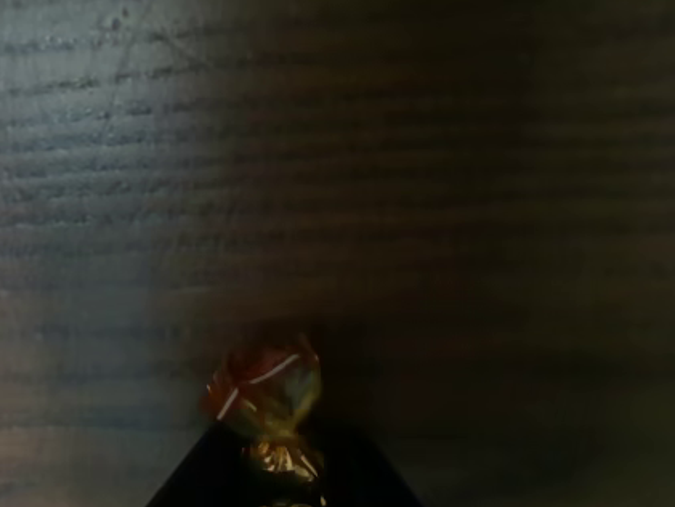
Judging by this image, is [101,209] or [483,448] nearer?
[101,209]

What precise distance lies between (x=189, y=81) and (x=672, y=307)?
0.086 metres

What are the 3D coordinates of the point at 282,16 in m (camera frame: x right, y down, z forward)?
(-0.008, -0.032, 0.072)

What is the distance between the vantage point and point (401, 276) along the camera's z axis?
8.6cm

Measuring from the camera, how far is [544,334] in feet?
0.301

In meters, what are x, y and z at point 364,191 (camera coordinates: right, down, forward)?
(0.004, -0.009, 0.081)

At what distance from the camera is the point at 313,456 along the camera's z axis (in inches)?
3.05

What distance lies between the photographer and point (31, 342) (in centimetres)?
8.4

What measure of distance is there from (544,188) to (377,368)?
0.130ft

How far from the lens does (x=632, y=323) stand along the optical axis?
0.093 m

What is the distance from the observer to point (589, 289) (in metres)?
0.090

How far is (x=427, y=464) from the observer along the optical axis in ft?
0.325

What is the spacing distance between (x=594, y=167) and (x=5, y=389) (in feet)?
0.340

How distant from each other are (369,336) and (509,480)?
42mm

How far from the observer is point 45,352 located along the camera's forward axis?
0.085 metres

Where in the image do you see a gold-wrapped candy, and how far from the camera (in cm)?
(263, 385), 7.5 cm
